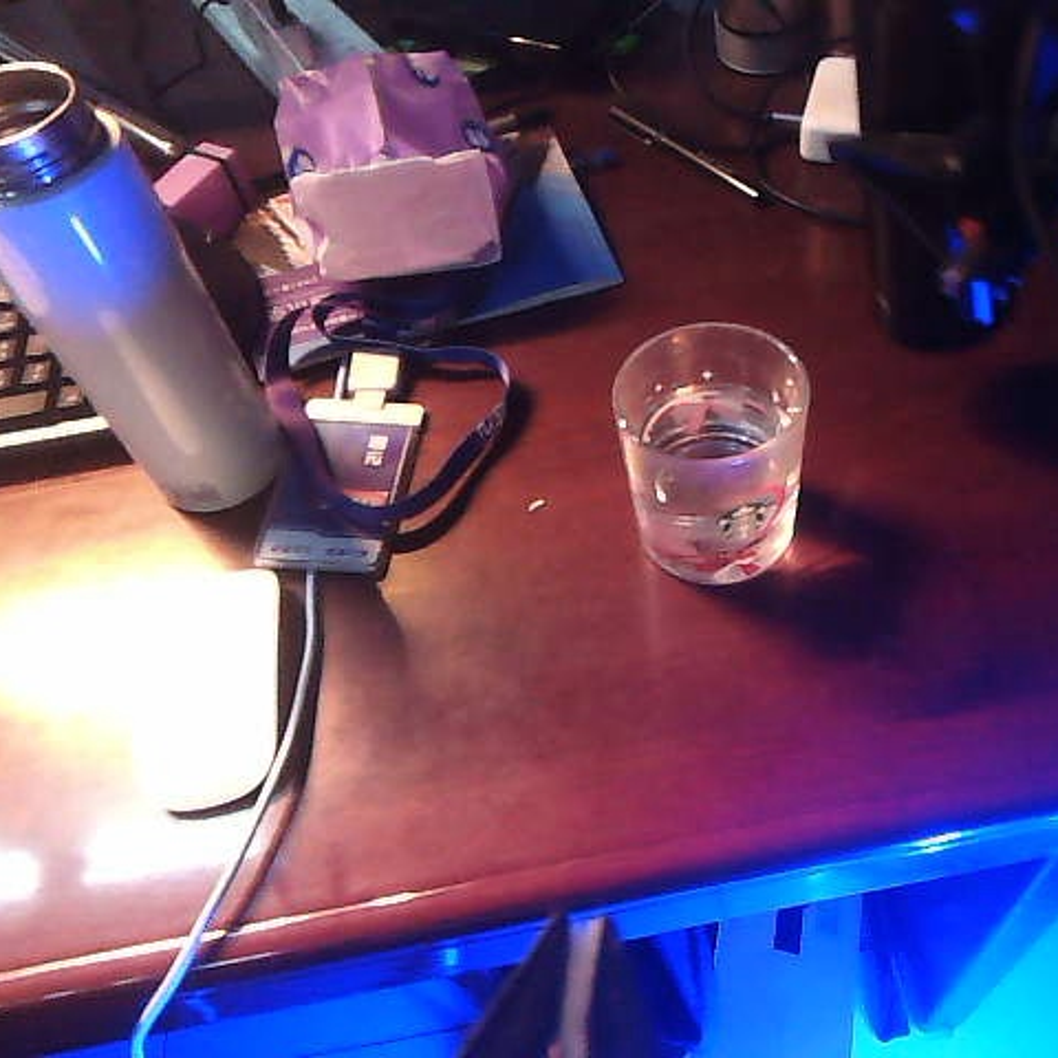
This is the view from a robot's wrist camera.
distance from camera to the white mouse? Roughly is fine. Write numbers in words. Forty-two centimetres
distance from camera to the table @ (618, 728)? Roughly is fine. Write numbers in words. Forty-one centimetres
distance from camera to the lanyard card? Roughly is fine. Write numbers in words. Forty-nine centimetres
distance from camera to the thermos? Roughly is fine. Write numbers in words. Thirty-six centimetres
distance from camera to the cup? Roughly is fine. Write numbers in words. Forty-two centimetres
